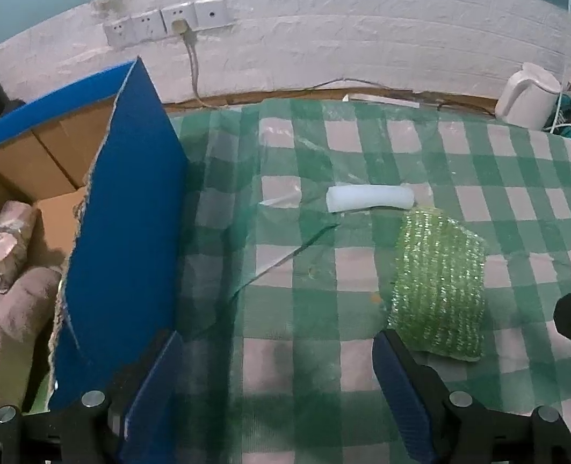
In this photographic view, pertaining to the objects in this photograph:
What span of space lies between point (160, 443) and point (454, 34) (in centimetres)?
98.0

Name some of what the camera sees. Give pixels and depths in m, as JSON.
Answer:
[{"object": "cardboard box", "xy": [127, 227], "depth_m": 0.153}, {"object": "white foam roll", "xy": [369, 198], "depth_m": 0.246}]

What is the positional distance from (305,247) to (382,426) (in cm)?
13.0

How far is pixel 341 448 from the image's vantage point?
162 mm

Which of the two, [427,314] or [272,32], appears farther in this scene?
[272,32]

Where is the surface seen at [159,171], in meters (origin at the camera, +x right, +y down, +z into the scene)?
(-0.084, -0.041, 0.208)

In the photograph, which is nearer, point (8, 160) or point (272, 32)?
point (8, 160)

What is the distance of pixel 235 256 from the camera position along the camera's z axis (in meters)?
0.223

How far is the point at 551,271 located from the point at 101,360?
0.335m

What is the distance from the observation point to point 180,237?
23.5 centimetres

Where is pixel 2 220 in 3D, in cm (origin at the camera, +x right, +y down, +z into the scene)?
(-28.1, -1.5, 24.0)

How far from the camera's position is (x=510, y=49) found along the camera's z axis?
668 millimetres

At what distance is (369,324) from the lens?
0.674 ft

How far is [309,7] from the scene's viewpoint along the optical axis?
66.1cm

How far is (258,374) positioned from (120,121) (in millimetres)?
163

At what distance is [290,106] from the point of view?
0.298 metres

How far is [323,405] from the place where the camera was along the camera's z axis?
175 mm
